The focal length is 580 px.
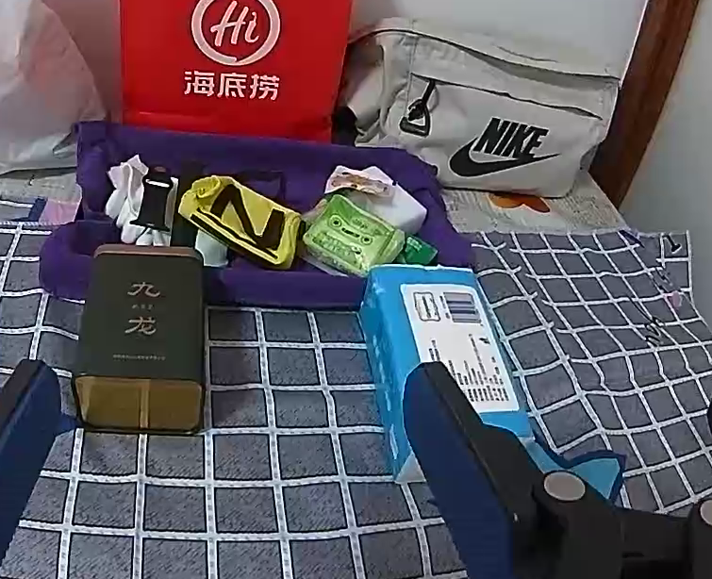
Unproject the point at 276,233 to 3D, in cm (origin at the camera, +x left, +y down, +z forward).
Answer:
(6.7, -4.7, 48.7)

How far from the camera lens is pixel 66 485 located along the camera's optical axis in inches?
12.22

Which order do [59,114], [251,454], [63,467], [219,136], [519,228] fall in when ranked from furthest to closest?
[519,228] > [219,136] > [59,114] > [251,454] > [63,467]

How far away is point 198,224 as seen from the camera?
45.0 centimetres

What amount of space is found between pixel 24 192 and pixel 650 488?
0.620m

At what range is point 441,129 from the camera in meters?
0.616

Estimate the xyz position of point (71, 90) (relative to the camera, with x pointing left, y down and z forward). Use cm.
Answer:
(27.0, -19.0, 48.4)

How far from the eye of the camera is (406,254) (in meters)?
0.513

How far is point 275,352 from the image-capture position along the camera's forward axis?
0.434m

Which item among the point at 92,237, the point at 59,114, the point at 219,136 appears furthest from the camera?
the point at 219,136

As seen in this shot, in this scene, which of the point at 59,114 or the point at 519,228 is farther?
the point at 519,228

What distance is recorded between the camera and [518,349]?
19.44 inches

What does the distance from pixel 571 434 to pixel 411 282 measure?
18.0cm

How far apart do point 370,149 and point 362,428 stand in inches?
12.89

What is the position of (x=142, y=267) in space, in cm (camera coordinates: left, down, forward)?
(14.5, -1.4, 37.8)

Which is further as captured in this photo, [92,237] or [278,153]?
[278,153]

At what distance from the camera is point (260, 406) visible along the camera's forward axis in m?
0.393

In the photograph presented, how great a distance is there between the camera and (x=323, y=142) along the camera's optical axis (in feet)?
1.981

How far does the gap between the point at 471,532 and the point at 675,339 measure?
0.563 m

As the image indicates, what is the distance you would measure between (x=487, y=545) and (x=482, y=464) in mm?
14

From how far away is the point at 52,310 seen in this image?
399 millimetres

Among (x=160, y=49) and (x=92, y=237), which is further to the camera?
(x=160, y=49)

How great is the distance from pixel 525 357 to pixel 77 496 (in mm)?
365
